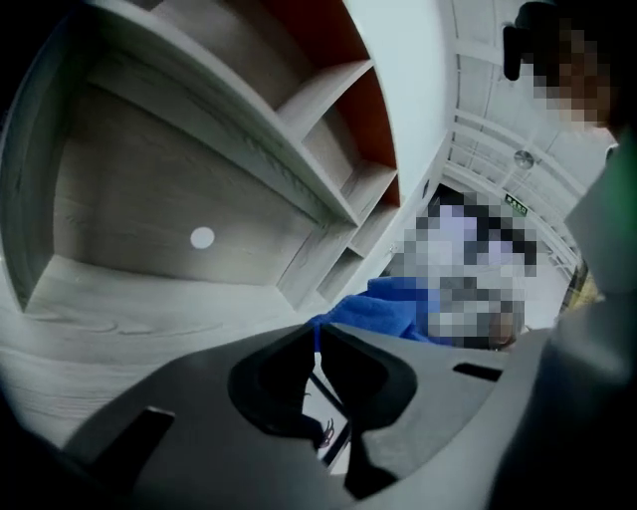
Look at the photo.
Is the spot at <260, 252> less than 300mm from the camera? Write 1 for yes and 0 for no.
0

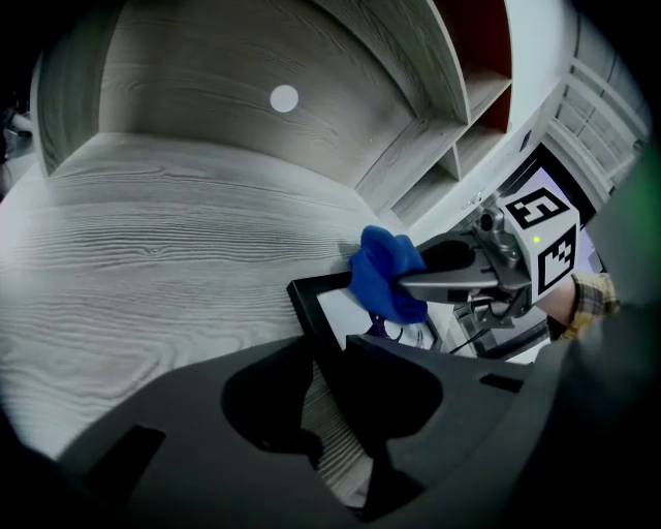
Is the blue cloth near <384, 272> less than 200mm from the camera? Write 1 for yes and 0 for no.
1

